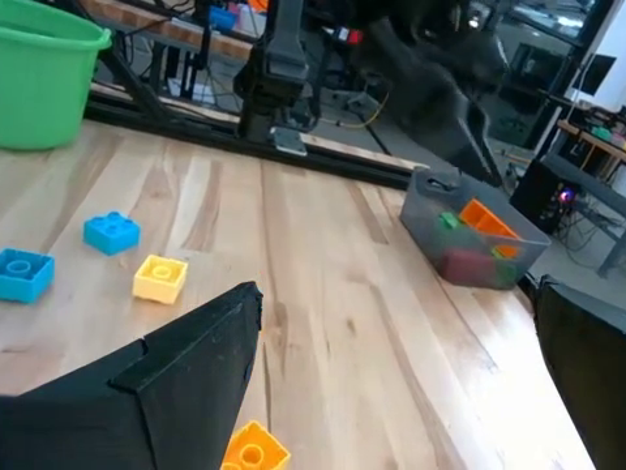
[INFO] the yellow brick located at (x=161, y=274) lateral side vs the fingertips: Left
[INFO] approach-axis distance from the fingertips to the yellow brick located at (x=161, y=274): 214 millimetres
[INFO] fingertip distance (the blue brick located at (x=16, y=278)): 307 millimetres
